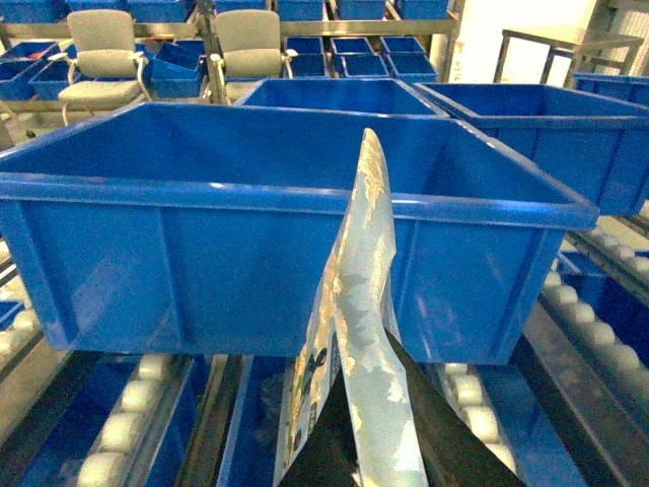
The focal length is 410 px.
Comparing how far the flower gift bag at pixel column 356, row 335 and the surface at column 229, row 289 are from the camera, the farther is the surface at column 229, row 289.
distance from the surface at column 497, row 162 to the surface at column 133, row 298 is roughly 0.386 m
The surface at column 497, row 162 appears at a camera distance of 0.447 m.
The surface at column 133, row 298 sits 0.338 m from the camera.
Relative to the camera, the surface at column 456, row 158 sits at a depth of 0.565 m.
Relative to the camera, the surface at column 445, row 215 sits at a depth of 0.293 m.
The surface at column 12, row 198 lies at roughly 0.286 m from the camera.
